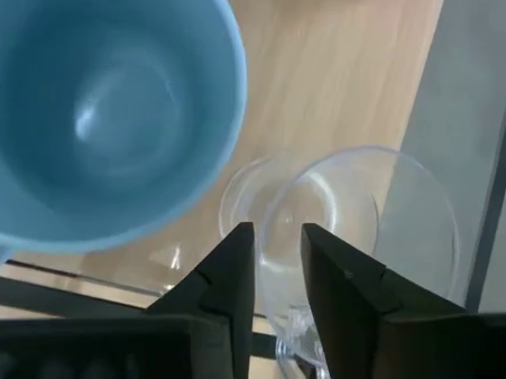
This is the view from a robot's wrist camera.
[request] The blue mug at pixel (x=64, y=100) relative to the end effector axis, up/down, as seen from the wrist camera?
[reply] Up 30 millimetres
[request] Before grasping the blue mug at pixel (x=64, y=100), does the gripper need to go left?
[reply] Yes
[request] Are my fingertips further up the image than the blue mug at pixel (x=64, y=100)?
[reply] No
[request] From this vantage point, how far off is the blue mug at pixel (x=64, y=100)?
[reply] 162 millimetres
